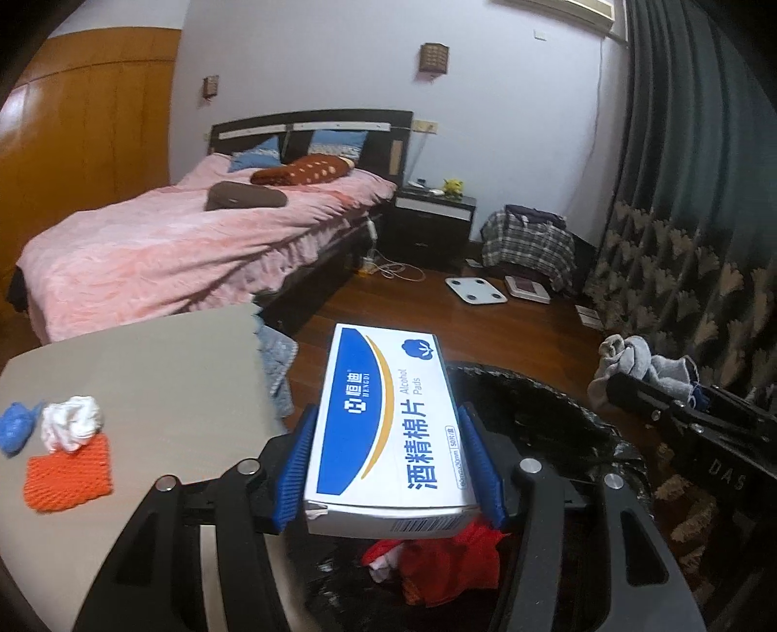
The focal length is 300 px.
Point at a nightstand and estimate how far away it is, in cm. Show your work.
Location: (425, 231)
Edge pixels: (383, 219), (469, 237)
Apparent size = sqrt((469 - 383)^2 + (237 - 219)^2) = 88 px
Real size ≈ 53.2 cm
Distance from the camera = focal length * real size / apparent size = 300 * 53.2 / 88 = 181.4 cm
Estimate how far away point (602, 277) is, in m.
1.492
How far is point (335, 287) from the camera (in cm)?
145.4
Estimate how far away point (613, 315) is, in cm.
132.7
